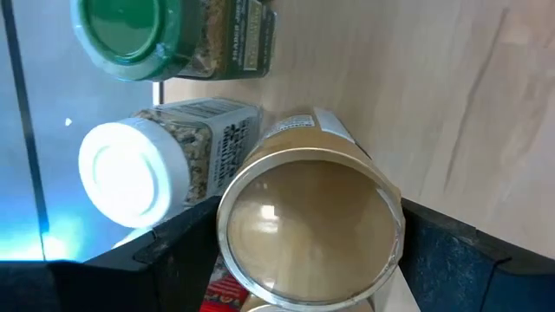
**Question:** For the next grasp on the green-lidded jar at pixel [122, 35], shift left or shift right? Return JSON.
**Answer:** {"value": "left"}

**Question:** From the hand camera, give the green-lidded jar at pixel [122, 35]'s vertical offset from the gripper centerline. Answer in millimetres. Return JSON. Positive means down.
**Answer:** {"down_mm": -62}

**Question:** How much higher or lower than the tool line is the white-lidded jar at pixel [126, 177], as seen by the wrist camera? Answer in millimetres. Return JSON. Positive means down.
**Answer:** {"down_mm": -15}

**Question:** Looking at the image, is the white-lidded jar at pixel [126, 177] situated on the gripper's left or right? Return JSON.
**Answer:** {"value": "left"}

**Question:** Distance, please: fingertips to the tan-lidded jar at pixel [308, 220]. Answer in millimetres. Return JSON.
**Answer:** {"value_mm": 22}

